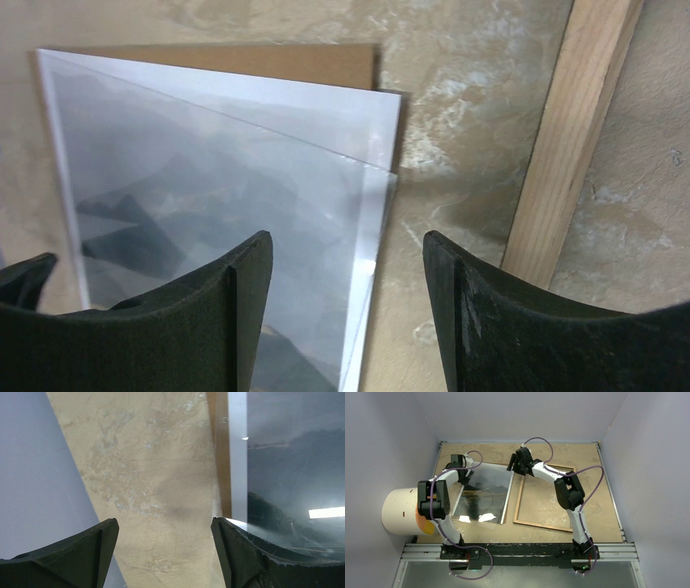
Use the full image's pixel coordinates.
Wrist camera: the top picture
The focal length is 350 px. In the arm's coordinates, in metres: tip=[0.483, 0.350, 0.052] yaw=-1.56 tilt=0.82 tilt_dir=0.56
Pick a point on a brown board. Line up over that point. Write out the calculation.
Brown board: pixel (244, 58)
Going straight down, the gripper lands at: (375, 222)
Offset right in the image ≈ -0.076 m
Offset up in the image ≈ 0.080 m
Image right, in the arm's axes = (cos(yaw), sin(yaw)) = (cos(-1.56), sin(-1.56)) = (0.011, -1.000)
Image up, in the arm's axes = (-sin(yaw), cos(yaw)) = (1.000, 0.011)
Move = offset right · image right + offset up · image up = -0.076 · (0.011, -1.000) + 0.080 · (1.000, 0.011) = (0.079, 0.077) m
Target = tip + move = (0.483, 0.350) + (0.079, 0.077) = (0.562, 0.427) m
Length of the move = √(0.079² + 0.077²) = 0.110 m
Lined up to begin with (within 0.02 m)? 0.110 ≥ 0.02, so no
